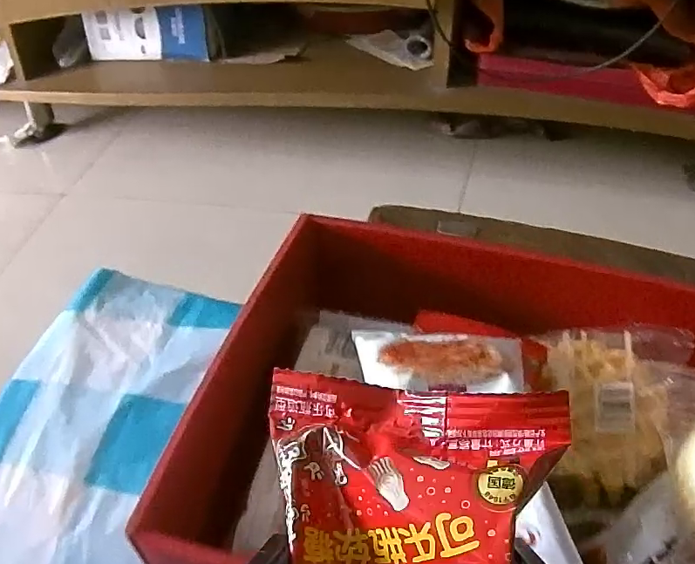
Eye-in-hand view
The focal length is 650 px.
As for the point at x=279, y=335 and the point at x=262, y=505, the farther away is the point at x=279, y=335.
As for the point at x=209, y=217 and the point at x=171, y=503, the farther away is the point at x=209, y=217.
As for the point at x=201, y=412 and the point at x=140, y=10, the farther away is the point at x=140, y=10.
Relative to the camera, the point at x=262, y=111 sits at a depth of 1.054 m.
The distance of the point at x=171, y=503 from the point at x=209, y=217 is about 0.684 m.
